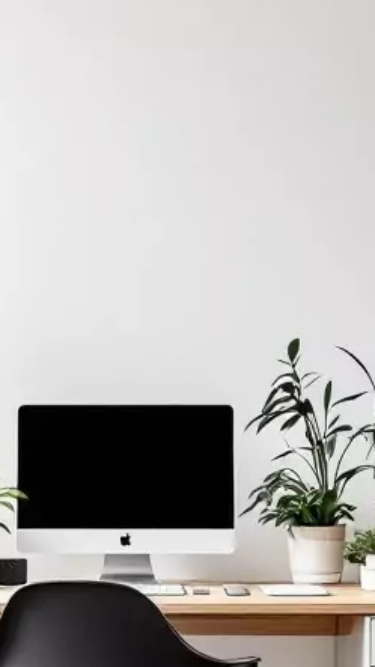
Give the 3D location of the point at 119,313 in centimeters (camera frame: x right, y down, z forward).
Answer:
(-18, -5, 369)

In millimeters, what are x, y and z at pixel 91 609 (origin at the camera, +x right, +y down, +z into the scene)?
(-178, 512, 2615)

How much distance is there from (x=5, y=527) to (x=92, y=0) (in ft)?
4.56

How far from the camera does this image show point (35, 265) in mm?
3695

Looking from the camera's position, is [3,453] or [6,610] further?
[3,453]

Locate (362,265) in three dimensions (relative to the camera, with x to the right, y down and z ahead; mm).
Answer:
(449, -173, 3739)

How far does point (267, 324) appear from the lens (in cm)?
371

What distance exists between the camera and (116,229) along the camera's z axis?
3710 mm

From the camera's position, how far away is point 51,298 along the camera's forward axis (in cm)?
369

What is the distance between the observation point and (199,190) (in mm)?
3732

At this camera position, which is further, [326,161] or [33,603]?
[326,161]

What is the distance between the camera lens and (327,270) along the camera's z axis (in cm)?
373

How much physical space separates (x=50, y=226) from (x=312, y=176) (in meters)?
0.69

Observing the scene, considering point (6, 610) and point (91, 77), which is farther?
point (91, 77)

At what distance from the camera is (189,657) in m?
2.64

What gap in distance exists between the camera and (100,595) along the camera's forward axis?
261cm

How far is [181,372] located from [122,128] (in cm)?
65

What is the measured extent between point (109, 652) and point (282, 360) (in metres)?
1.24

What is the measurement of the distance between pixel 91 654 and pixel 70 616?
8 cm

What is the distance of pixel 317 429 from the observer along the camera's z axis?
365 cm

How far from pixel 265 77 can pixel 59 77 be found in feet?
1.75
